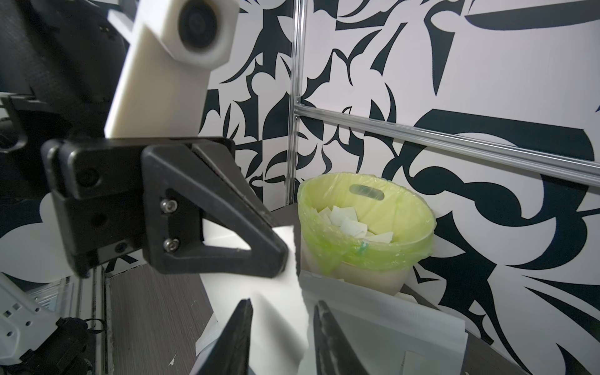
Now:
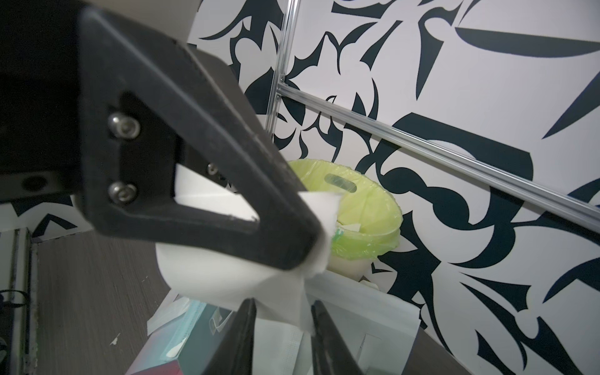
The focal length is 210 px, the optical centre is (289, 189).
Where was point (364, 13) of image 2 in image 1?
[367, 24]
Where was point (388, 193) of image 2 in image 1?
[418, 196]
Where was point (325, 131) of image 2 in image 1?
[346, 142]
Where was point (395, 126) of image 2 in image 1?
[417, 125]
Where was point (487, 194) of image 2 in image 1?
[538, 183]
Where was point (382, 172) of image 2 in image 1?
[412, 175]
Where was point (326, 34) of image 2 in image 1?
[334, 51]
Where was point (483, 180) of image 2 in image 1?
[530, 168]
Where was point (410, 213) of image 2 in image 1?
[449, 214]
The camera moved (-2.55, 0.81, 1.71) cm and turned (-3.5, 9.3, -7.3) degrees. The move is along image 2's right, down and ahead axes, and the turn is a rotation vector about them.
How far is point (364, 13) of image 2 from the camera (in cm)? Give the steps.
Match in image 1: (367, 24)
Lens distortion: small, but non-square pixels can throw off triangulation
Depth ≈ 55.1 cm
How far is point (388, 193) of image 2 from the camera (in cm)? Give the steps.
Match in image 1: (418, 196)
Lens distortion: small
Without the rotation = (418, 196) rotated by (3.5, -9.3, 7.3) degrees = (374, 196)
Disparity in x = 374 - 388 = -14 px
Pixels from centre = 374 - 289 = 85 px
Depth = (focal length × move right - pixels from centre × move ahead) / disparity = (210 × (-2.55) - 85 × 1.71) / (-14) = (-535.5 - 145.35) / (-14) = -680.85 / (-14) = 48.6 cm
